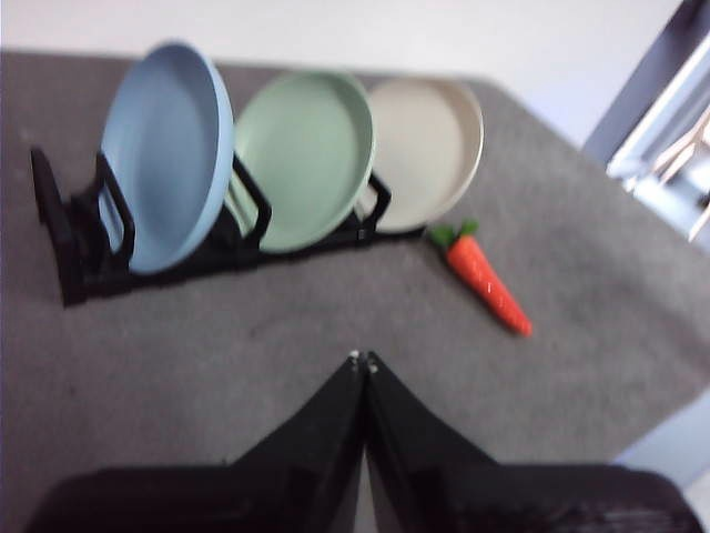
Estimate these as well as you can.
Question: Let me check the distance from the surface at (x=171, y=244) to the surface at (x=161, y=247). Measure in millimetres. A rough figure will do. Say it as you would aloud.
Answer: Eighteen millimetres

Question: For this image, determine the depth of the surface at (x=71, y=199). Measure in millimetres. A rough figure will do. Say it as you would aloud.
Answer: Four hundred fifty-eight millimetres

Question: Is the surface at (x=367, y=350) out past 1100 millimetres from the camera? Write 1 for yes and 0 for no.
Answer: 0

Question: Estimate, in the real 3D scene, the distance from the surface at (x=367, y=350) to the surface at (x=71, y=199). Measure in millimetres. A rough figure will do. Say it as you would aloud.
Answer: Three hundred four millimetres

Question: Could you estimate how far the surface at (x=171, y=244) is from the camera (millimetres)? A rough figure will do. Say it as you would aloud.
Answer: Four hundred seventeen millimetres

